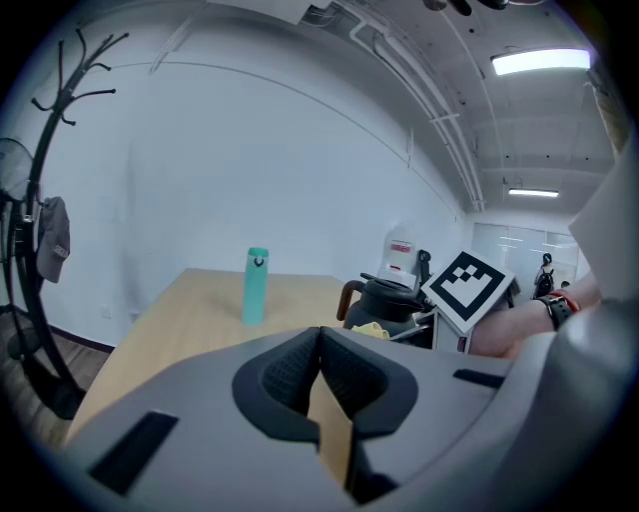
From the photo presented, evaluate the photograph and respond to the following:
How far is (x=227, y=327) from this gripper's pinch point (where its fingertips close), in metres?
0.414

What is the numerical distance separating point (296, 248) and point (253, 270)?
67.9 centimetres

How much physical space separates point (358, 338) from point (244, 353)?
68 mm

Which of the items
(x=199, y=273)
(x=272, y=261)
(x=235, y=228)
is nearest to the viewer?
(x=199, y=273)

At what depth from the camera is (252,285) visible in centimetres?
40.4

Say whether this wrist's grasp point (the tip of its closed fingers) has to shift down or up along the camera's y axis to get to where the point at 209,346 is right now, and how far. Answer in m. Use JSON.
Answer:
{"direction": "down", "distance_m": 0.170}

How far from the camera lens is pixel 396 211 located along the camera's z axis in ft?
5.354

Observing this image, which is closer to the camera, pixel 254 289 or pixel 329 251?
pixel 254 289

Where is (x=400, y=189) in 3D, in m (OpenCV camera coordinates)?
(0.965, -0.770, 1.632)

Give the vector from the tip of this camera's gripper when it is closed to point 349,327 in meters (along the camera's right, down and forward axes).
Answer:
(0.044, 0.080, 0.143)

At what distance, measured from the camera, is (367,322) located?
0.784 ft

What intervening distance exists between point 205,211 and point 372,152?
5.096ft

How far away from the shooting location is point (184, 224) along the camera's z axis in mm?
694

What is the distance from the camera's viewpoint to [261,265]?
400mm

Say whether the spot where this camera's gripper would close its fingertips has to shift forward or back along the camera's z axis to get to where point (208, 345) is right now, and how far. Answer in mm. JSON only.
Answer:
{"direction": "forward", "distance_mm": 173}

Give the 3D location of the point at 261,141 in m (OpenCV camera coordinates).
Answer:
(-0.395, -0.740, 0.833)

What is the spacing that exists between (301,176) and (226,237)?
651mm

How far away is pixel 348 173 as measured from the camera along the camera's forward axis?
1215 millimetres

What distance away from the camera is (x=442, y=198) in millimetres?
2417

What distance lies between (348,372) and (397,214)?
188.7 centimetres

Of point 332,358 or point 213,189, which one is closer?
point 332,358

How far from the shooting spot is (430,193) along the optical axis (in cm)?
210.1

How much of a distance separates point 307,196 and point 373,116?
1.325 metres

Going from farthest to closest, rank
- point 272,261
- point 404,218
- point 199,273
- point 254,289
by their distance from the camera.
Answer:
point 404,218 → point 272,261 → point 199,273 → point 254,289

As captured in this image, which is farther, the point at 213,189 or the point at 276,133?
the point at 276,133

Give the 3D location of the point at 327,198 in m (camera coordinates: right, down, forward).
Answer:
(0.056, -0.429, 1.147)

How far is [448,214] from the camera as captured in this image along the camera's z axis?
2.687 meters
